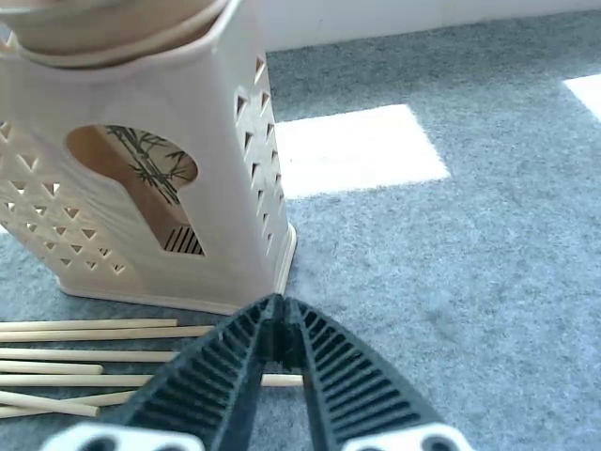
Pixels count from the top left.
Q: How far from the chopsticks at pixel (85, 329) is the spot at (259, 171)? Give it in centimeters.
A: around 14.2 centimeters
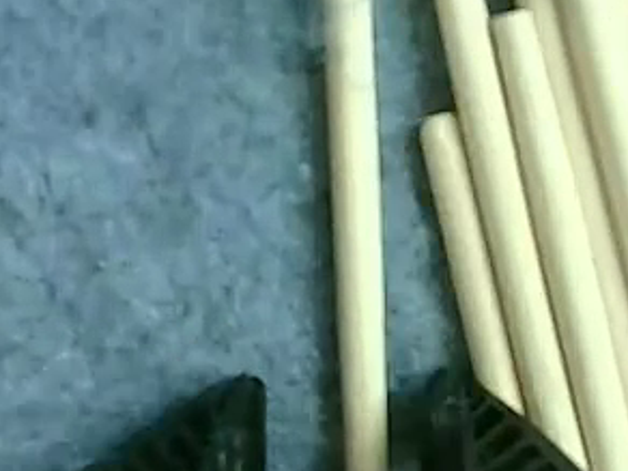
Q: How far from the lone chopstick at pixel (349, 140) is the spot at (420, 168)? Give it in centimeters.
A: around 1.0 centimeters
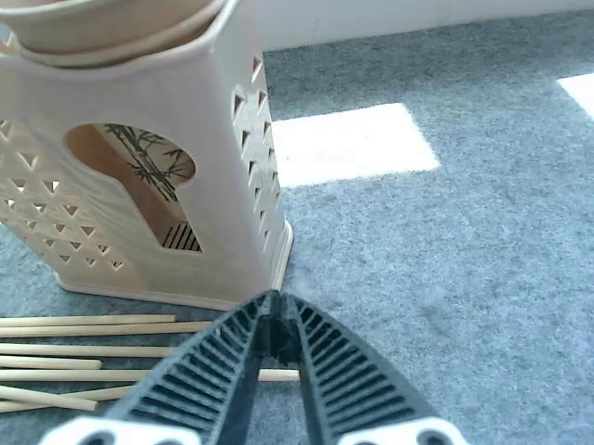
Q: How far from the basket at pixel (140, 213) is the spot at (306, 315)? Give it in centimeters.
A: around 10.3 centimeters
